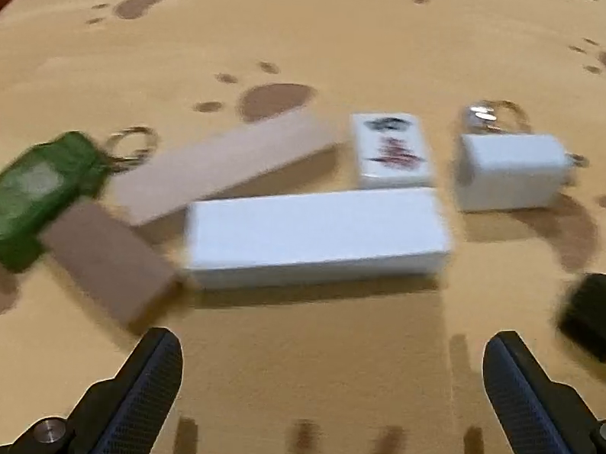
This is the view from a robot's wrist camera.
quick one: does the white charger cube at (x=513, y=169) move right or left to get to the green car keychain?
=> left
Taking the long white box at (x=314, y=238) as the starting point, is the white charger cube at (x=513, y=169) up or down in the frame?
=> up
If the green car keychain stays put, which way does the long white box at (x=314, y=238) go to reach it, right or left?
=> left
I need to know whether the mahjong tile is too wide for fingers that open to 5.4 centimetres. Is it?
=> no
Toward the green car keychain: must the mahjong tile shift left or right in the frame?
=> left
